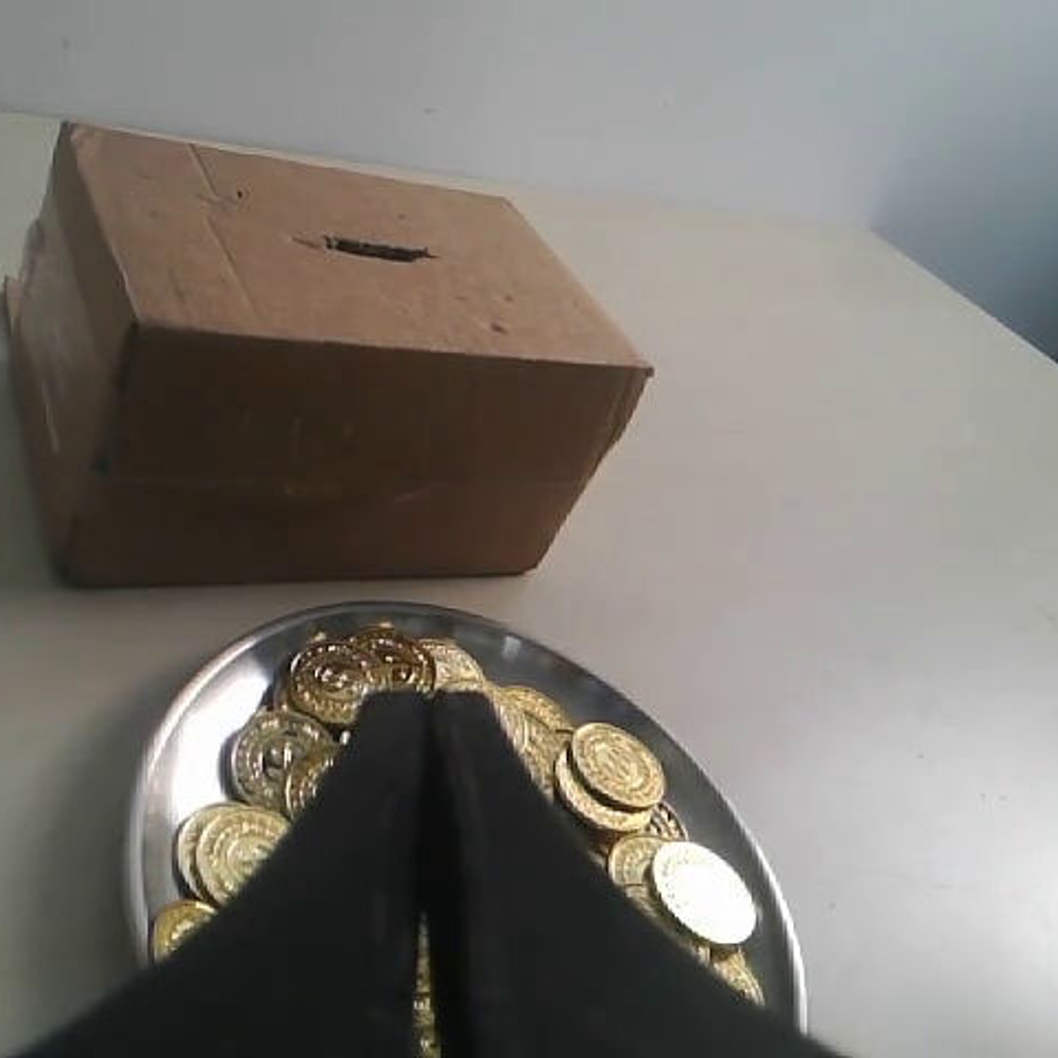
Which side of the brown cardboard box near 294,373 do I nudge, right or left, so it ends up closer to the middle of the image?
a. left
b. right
a
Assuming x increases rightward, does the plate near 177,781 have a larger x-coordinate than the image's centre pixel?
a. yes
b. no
b
